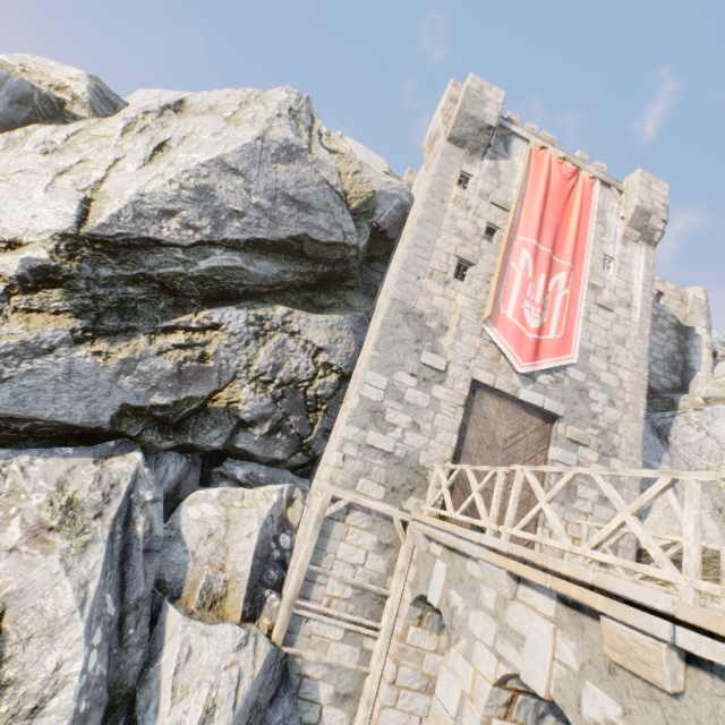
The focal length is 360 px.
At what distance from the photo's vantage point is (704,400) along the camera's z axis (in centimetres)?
1484

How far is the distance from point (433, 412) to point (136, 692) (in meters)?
7.95

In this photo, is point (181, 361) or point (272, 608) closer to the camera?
point (272, 608)

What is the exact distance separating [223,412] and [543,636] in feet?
25.8

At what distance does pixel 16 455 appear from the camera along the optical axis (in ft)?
23.1

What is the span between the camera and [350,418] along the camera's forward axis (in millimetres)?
9164

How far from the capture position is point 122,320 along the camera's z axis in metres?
8.42

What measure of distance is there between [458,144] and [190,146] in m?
8.57

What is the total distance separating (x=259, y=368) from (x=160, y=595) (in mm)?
5304

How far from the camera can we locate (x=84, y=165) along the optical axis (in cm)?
927

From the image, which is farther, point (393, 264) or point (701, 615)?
point (393, 264)

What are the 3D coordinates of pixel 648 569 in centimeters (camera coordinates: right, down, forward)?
(275, 199, 349)

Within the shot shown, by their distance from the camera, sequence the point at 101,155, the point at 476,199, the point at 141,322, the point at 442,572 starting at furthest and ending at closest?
the point at 476,199 > the point at 101,155 > the point at 141,322 > the point at 442,572

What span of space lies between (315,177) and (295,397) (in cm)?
706

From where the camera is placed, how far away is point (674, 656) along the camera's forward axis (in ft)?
10.3

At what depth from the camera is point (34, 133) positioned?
38.4ft

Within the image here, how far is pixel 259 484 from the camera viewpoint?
386 inches

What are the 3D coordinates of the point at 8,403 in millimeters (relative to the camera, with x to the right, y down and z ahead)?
(-6779, 792, 6941)

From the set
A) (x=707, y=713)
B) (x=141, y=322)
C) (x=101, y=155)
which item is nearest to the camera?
(x=707, y=713)

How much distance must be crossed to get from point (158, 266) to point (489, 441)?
975 centimetres

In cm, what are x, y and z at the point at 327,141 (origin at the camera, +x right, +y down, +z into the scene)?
(-156, -1000, 1638)

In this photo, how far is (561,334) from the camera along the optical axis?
1143 cm

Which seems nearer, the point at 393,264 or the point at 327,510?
the point at 327,510
